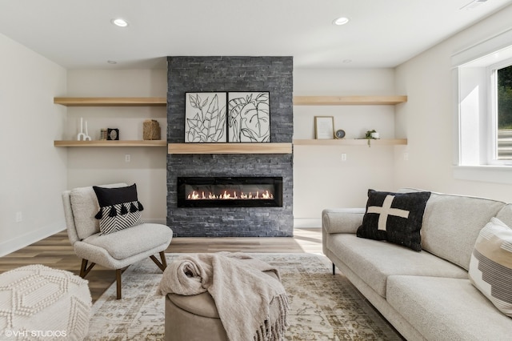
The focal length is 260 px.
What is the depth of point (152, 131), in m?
3.95
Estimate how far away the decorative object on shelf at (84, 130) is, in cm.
402.0
